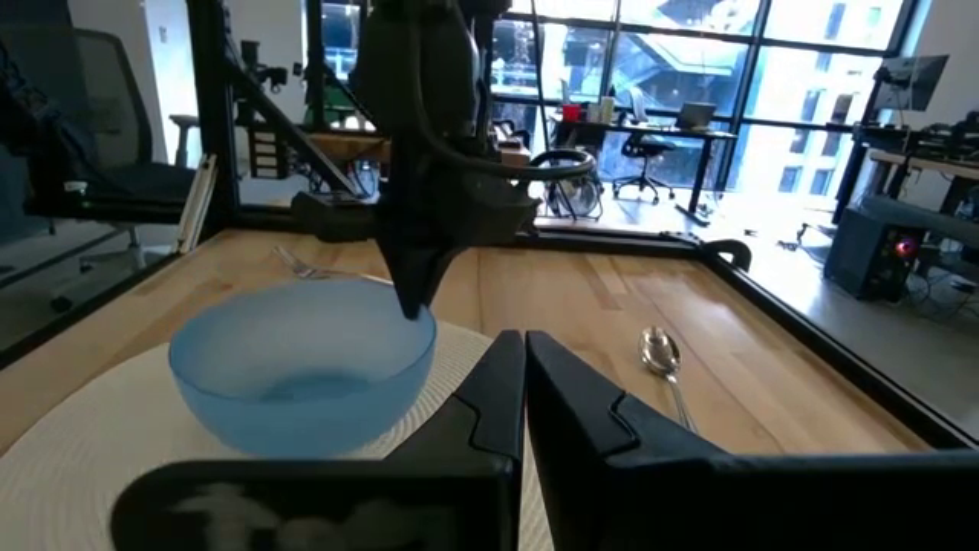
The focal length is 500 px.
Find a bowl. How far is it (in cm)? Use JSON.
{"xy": [300, 360], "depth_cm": 39.4}
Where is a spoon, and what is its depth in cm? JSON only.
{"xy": [658, 345], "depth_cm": 46.9}
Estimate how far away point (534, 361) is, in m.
0.089
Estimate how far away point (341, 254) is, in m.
0.673
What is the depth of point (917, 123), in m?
3.329
